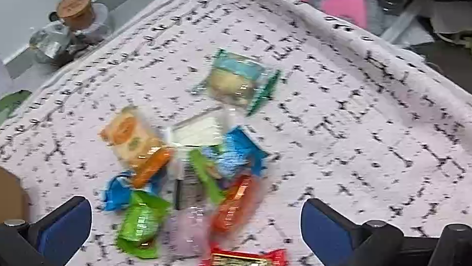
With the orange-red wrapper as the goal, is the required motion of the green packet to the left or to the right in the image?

right

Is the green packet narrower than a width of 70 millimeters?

yes

